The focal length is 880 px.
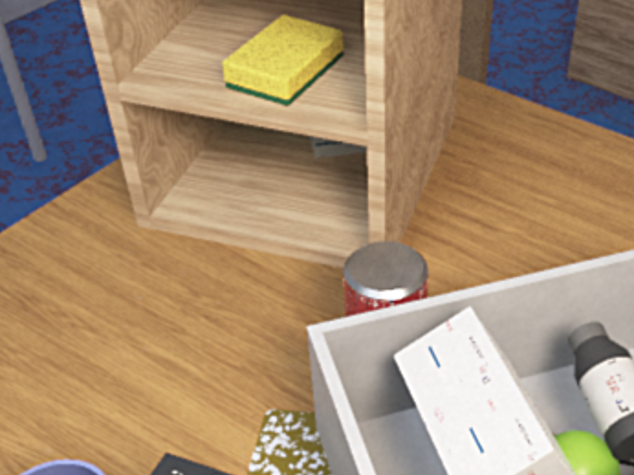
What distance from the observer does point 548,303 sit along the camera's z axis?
681 millimetres

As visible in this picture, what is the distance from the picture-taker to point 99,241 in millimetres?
909

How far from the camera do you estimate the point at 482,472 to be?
21.16 inches

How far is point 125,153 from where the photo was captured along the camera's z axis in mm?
862

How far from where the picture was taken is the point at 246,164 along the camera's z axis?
97.0 centimetres

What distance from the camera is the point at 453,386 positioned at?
23.28 inches

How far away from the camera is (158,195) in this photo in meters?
0.919

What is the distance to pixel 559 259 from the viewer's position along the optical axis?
85.2 cm

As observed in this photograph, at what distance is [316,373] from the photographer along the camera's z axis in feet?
2.115
